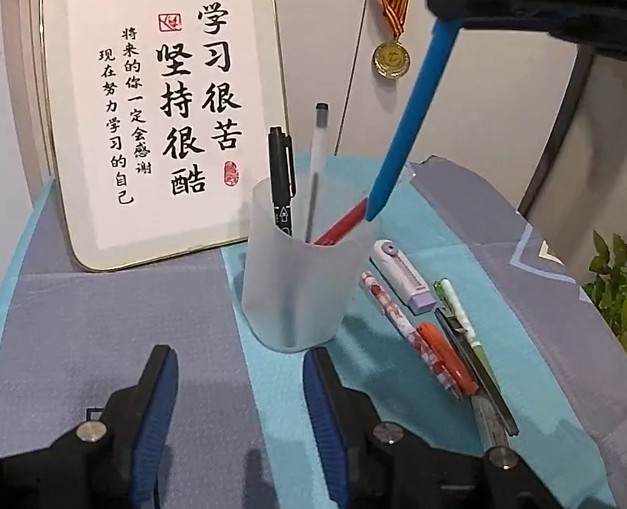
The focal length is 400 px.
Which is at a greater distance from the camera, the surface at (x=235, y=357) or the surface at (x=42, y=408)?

The surface at (x=235, y=357) is the farther one.

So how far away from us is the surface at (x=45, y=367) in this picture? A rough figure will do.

20 centimeters, roughly.

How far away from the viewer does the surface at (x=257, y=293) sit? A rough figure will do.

Estimated at 24 centimeters.

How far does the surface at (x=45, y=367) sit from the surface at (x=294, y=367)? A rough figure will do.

They're about 16 centimeters apart.

